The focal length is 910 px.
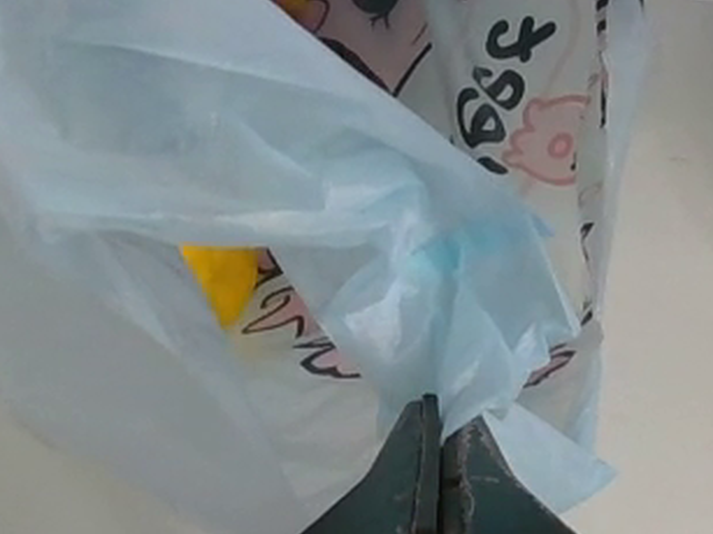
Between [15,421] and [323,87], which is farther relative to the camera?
[15,421]

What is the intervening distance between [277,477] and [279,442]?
1.3 cm

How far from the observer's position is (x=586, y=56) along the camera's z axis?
0.29 meters

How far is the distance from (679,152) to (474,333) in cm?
29.1

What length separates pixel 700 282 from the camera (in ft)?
1.25

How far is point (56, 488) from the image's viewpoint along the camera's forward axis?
36.8 centimetres

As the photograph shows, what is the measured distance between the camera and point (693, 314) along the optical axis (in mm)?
377

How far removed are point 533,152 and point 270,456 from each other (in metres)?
0.15

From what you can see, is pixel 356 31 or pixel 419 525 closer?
pixel 419 525

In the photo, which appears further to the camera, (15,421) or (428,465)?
(15,421)

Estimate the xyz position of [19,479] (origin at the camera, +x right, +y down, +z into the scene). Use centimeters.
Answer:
(-13.3, 8.4, 37.0)

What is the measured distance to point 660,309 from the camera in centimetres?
37.8

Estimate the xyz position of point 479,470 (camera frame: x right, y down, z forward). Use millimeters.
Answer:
(15, 25, 111)

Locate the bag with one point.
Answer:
(224, 277)

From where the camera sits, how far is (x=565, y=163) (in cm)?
29.9

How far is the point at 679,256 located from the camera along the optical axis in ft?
1.26

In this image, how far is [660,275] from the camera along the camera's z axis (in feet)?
1.25

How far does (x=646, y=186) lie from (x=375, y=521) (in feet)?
1.07
